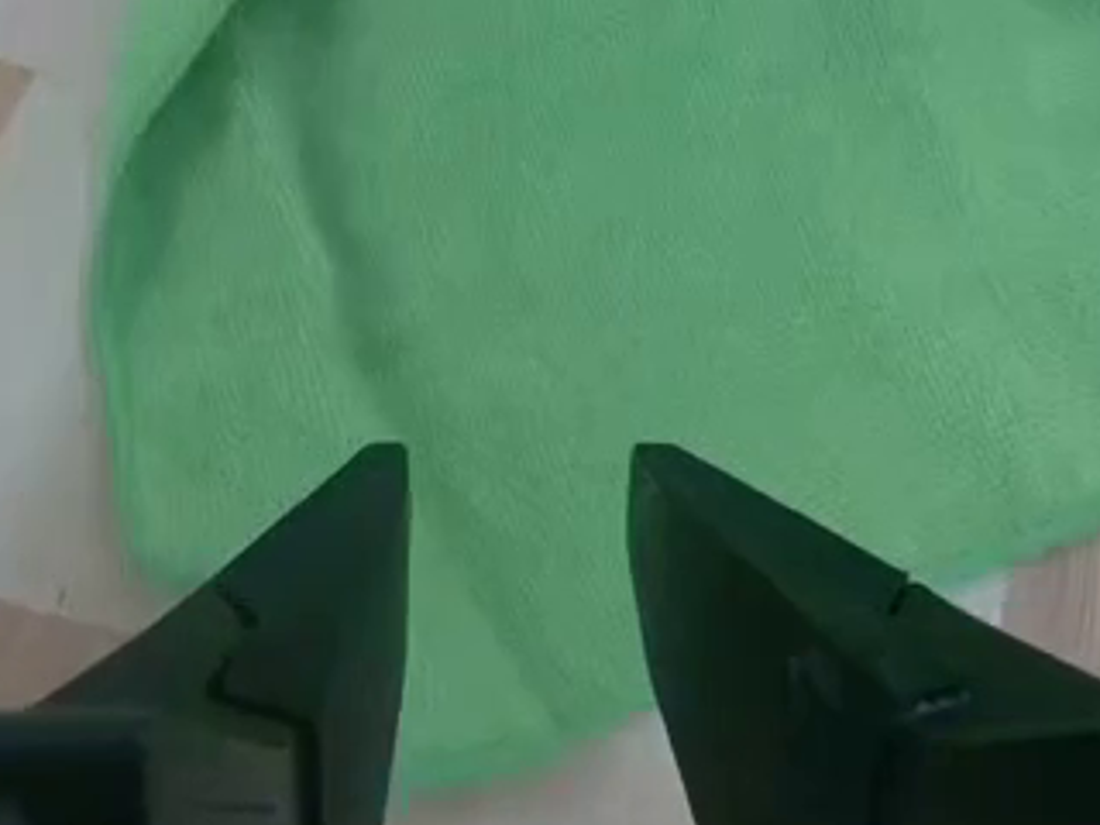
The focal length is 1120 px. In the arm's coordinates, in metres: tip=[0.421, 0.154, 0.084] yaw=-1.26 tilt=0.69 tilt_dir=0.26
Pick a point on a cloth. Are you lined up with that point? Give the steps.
Cloth: at (816, 56)
Spot straight below the gripper: (447, 569)
Gap right in the picture ≈ 0.078 m
Gap up in the picture ≈ 0.106 m
Picture right, in the arm's axes = (cos(yaw), sin(yaw)) = (cos(-1.26), sin(-1.26)) = (0.306, -0.952)
Picture up, in the arm's axes = (-sin(yaw), cos(yaw)) = (0.952, 0.306)
Move = gap right × picture right + gap up × picture up = 0.078 × (0.306, -0.952) + 0.106 × (0.952, 0.306) = (0.125, -0.042) m
Goal = tip + move = (0.421, 0.154) + (0.125, -0.042) = (0.546, 0.112) m
Length of the move = √(0.125² + (-0.042)²) = 0.132 m
Lined up (within 0.02 m)? 0.132 ≥ 0.02, so no
